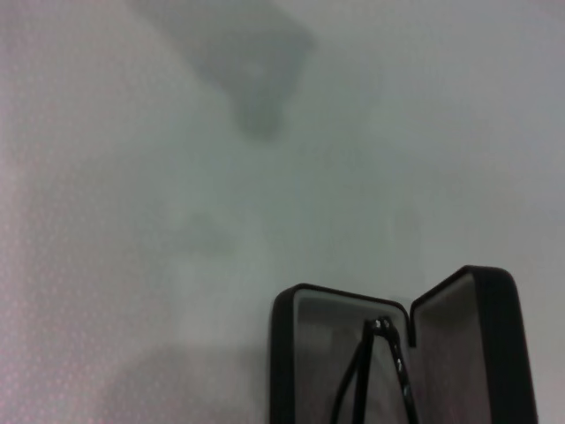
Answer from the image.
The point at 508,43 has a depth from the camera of 44.4 cm.
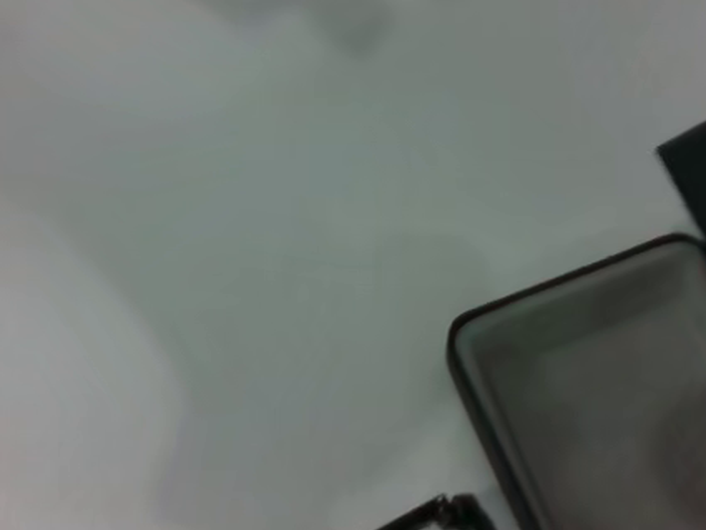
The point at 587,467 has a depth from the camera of 24.5 cm.
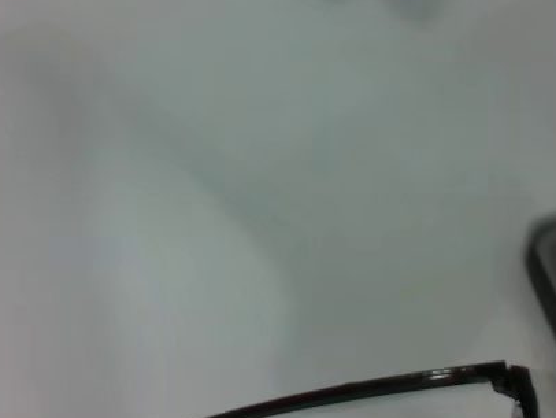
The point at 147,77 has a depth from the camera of 29.9 cm.
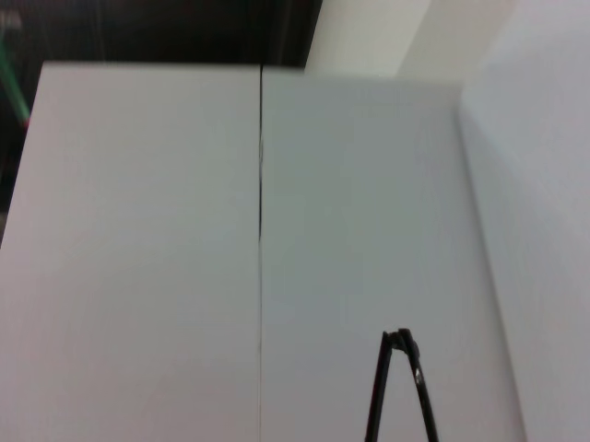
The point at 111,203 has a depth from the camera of 94.2 cm.
